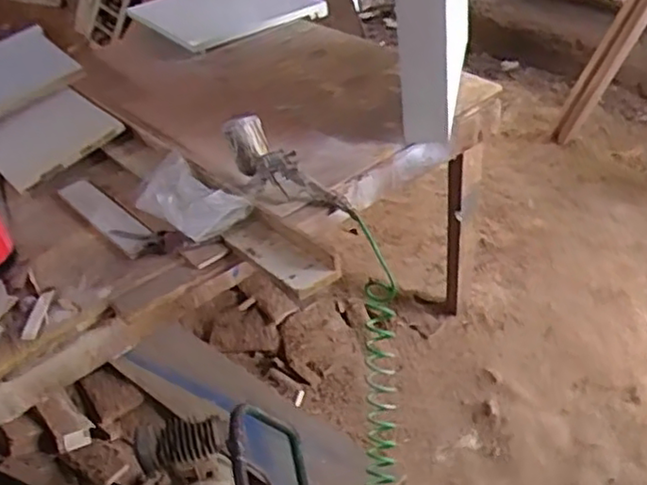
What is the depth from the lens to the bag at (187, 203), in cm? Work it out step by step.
Edges: (154, 169), (238, 223)
True size across the view: about 19.7 cm
Apparent size = sqrt((238 - 154)^2 + (223 - 169)^2) = 100 px
Focal length: about 670 px
Depth = focal length * true size / apparent size = 670 * 19.7 / 100 = 132.0 cm
